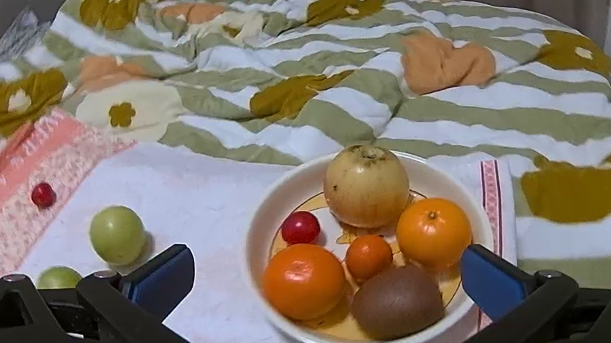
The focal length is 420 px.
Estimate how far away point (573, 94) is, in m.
0.761
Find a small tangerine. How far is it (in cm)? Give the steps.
Position in the image: (369, 256)
Opposite edges: (347, 269), (388, 243)
Span in the image = √((388 - 347)² + (269 - 243)²) = 49 px
Real span ≈ 3.6 cm
Distance from the camera = focal length × real span / span in the image = 420 × 3.6 / 49 = 30.9 cm
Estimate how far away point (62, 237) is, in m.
0.389
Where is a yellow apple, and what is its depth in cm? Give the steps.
Position in the image: (366, 186)
Opposite edges: (354, 228), (380, 147)
Span in the image = √((380 - 354)² + (228 - 147)²) = 85 px
Real span ≈ 7.1 cm
Distance from the camera = focal length × real span / span in the image = 420 × 7.1 / 85 = 35.1 cm
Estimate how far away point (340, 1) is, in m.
1.210
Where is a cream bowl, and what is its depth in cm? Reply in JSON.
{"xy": [262, 220], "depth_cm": 35.6}
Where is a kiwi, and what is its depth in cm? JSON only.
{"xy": [398, 302], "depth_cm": 26.7}
